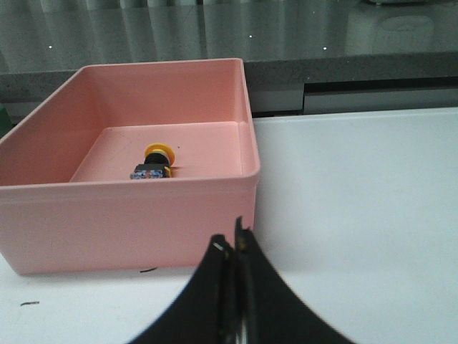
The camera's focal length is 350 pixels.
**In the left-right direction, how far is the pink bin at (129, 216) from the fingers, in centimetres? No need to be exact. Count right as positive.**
-8

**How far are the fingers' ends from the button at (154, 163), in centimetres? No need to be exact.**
31

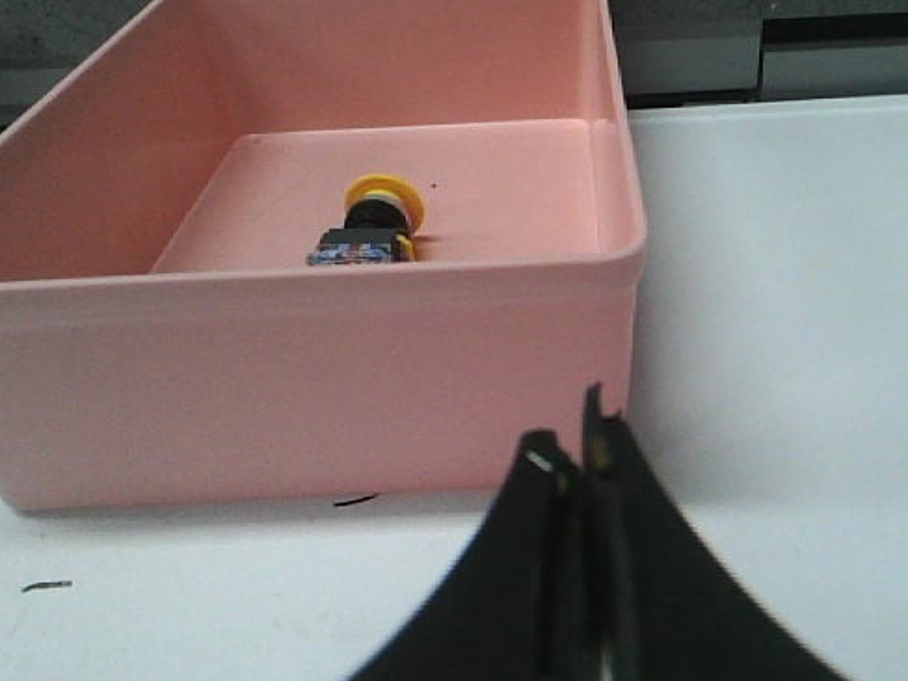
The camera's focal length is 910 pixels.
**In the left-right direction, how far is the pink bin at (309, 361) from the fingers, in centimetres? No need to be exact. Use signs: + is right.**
-8

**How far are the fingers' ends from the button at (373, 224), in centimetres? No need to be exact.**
32

